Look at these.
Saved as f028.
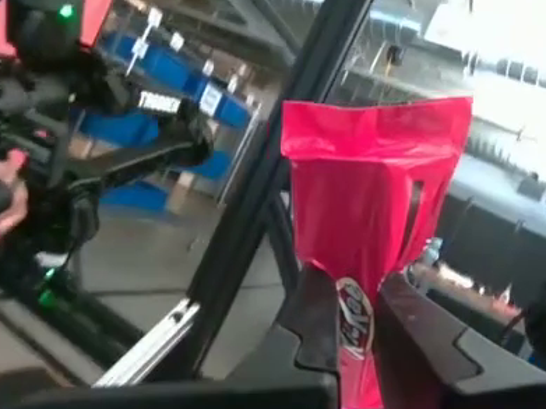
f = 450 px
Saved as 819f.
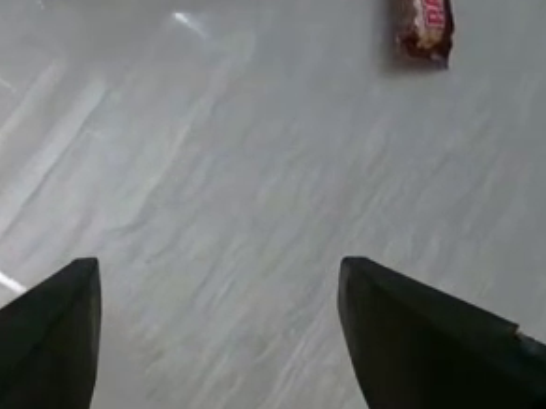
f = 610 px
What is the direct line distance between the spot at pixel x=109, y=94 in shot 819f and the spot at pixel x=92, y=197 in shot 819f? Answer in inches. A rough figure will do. 2
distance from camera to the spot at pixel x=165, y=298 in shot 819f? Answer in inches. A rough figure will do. 11
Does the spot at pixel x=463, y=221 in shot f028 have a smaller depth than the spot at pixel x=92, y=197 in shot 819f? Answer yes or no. no
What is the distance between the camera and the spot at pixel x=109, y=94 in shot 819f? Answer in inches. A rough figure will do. 11
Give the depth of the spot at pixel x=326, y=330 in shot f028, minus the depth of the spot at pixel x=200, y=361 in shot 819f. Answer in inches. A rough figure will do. -8
